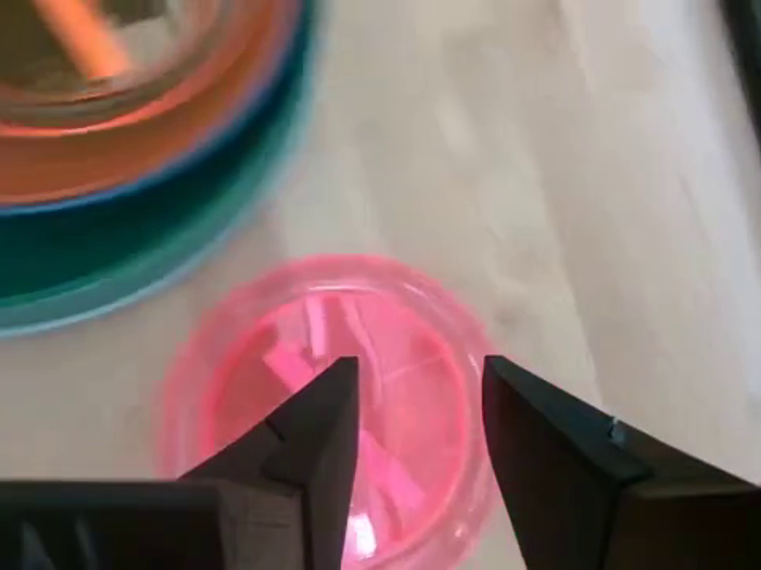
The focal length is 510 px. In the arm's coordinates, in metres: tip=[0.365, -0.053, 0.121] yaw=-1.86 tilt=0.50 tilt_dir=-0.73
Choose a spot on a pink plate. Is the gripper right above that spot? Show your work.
Pink plate: at (270, 380)
Where the gripper would land: (323, 354)
Offset right in the image: about -0.025 m
Offset up in the image: about -0.012 m
Image right, in the arm's axes = (cos(yaw), sin(yaw)) = (cos(-1.86), sin(-1.86)) = (-0.285, -0.958)
Image up, in the arm's axes = (-sin(yaw), cos(yaw)) = (0.958, -0.285)
Move = offset right * image right + offset up * image up = -0.025 * (-0.285, -0.958) + (-0.012) * (0.958, -0.285) = (-0.004, 0.027) m
New position = tip + move = (0.365, -0.053) + (-0.004, 0.027) = (0.361, -0.026) m
Distance to move = sqrt((-0.004)^2 + 0.027^2) = 0.027 m
Lined up (within 0.02 m)? 0.027 >= 0.02, so no
